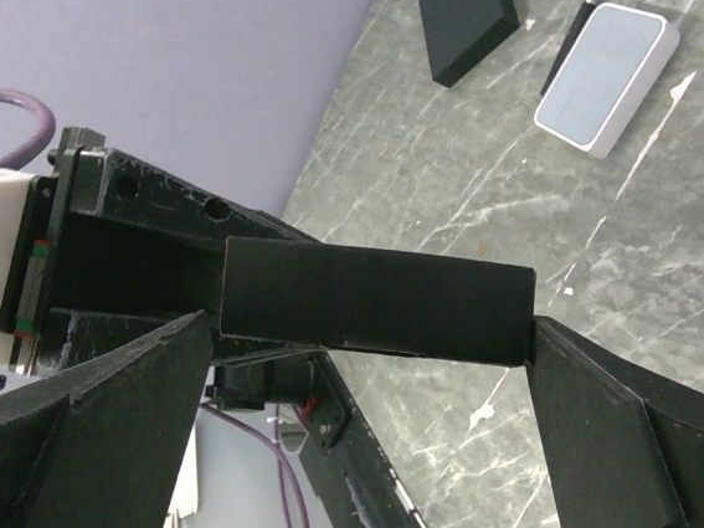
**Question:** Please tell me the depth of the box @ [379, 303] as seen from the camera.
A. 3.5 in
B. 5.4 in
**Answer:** B. 5.4 in

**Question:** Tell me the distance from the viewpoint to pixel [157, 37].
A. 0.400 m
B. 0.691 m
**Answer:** B. 0.691 m

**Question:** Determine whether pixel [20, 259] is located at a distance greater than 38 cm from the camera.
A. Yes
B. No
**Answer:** B. No

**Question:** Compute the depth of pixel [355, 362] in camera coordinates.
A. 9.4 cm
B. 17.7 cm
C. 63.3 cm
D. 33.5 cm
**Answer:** C. 63.3 cm

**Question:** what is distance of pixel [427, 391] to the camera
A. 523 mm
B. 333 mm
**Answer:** A. 523 mm

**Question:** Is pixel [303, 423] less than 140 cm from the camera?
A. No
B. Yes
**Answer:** B. Yes

